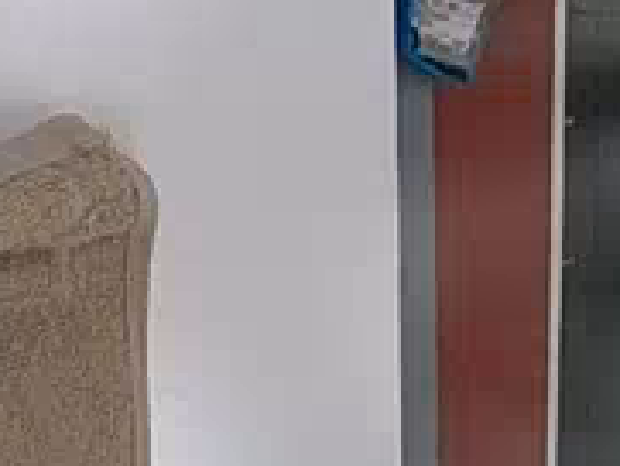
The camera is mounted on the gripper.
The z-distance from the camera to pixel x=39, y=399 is 0.2 metres.
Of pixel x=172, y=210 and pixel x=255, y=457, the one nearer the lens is pixel x=172, y=210.
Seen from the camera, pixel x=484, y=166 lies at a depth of 2.4 metres.
